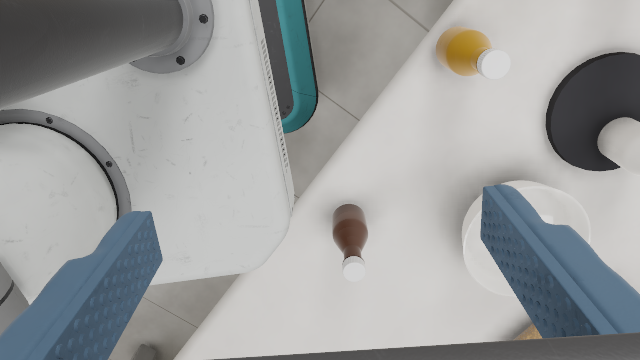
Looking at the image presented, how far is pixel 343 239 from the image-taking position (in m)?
0.68

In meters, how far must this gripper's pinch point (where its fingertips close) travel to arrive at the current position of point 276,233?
0.29

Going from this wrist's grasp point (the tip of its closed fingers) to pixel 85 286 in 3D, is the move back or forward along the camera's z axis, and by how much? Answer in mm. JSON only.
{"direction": "back", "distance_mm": 42}

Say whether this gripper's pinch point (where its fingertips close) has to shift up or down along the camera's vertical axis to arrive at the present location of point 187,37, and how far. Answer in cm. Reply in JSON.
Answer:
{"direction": "up", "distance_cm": 12.5}

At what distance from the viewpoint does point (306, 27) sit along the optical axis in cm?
116.8

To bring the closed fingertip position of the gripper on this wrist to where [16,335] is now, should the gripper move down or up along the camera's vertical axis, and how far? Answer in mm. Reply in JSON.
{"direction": "down", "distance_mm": 19}

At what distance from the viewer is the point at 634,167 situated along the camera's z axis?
2.044 ft

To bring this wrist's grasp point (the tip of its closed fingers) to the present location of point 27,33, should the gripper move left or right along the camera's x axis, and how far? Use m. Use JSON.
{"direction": "left", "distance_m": 0.103}

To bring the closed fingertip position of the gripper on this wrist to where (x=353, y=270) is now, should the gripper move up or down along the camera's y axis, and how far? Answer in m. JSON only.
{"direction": "down", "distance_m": 0.102}

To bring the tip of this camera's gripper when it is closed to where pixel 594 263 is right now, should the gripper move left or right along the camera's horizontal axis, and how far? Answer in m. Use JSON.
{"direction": "right", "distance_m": 0.065}

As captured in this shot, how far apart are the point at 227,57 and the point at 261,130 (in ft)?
0.22

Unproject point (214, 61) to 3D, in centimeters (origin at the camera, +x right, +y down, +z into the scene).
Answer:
(-8.6, -9.6, 38.7)

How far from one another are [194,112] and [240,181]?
7.2 centimetres

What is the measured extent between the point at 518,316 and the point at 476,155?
12.47 inches

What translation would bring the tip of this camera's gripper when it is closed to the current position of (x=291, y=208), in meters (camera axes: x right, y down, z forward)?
(-0.027, 0.013, 0.298)

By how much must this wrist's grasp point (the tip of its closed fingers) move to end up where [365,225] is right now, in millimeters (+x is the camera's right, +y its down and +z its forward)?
(69, 53, 548)

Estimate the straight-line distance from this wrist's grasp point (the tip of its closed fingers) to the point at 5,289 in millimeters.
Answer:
246

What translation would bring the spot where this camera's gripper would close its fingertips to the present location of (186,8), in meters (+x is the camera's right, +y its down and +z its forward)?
(-0.098, -0.142, 0.191)

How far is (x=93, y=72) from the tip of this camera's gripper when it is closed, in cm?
15.2

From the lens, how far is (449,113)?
0.70 m
